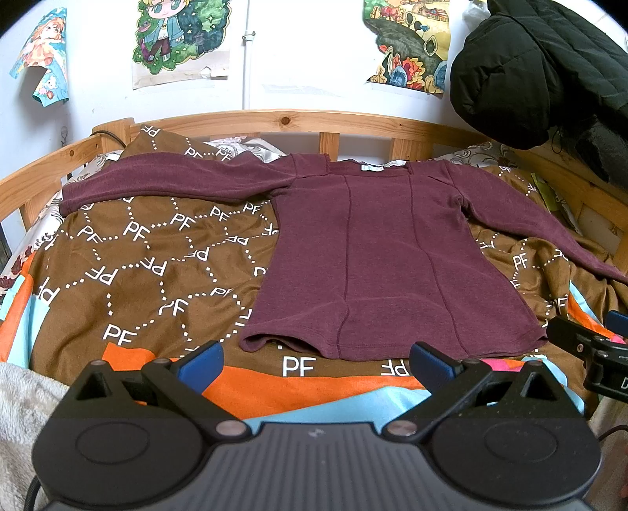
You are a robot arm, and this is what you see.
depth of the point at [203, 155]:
496mm
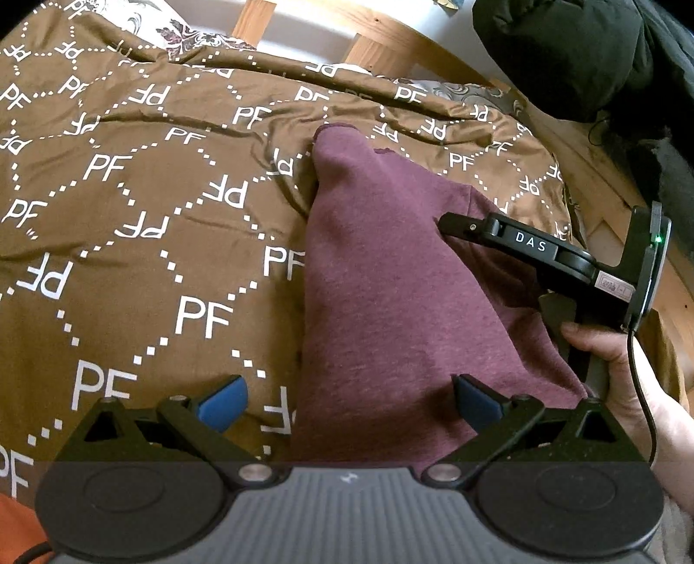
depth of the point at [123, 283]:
146mm
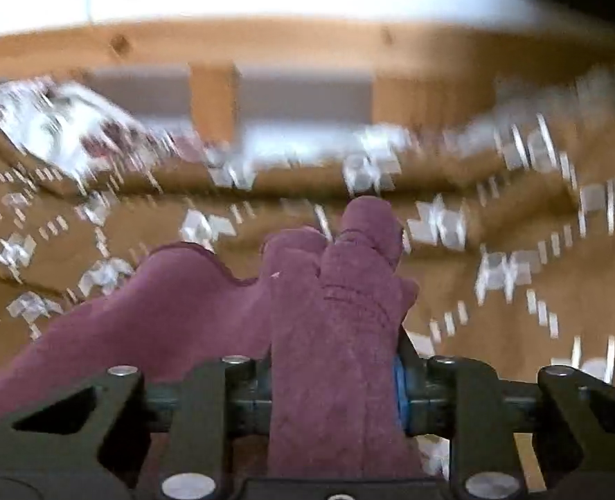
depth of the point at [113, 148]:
513mm
